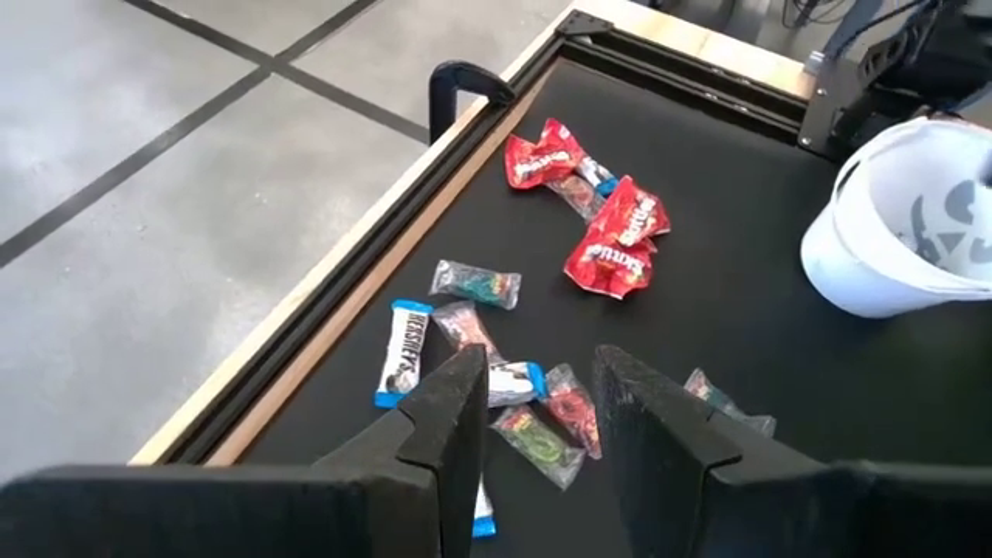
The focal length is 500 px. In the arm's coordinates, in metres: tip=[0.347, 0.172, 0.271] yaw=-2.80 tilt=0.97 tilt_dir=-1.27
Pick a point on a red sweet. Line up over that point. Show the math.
Red sweet: pixel (631, 219)
Where the gripper would land: (494, 554)
Error right in the image ≈ 0.129 m
Error up in the image ≈ 0.283 m
Image right, in the arm's axes = (cos(yaw), sin(yaw)) = (cos(-2.80), sin(-2.80)) = (-0.942, -0.335)
Image up, in the arm's axes = (-sin(yaw), cos(yaw)) = (0.335, -0.942)
Move = error right × image right + error up × image up = 0.129 × (-0.942, -0.335) + 0.283 × (0.335, -0.942) = (-0.027, -0.310) m
Goal = tip + move = (0.347, 0.172) + (-0.027, -0.310) = (0.320, -0.138) m
Distance to move = √((-0.027)² + (-0.310)²) = 0.311 m
Lined up already (within 0.02 m)? 0.311 ≥ 0.02, so no
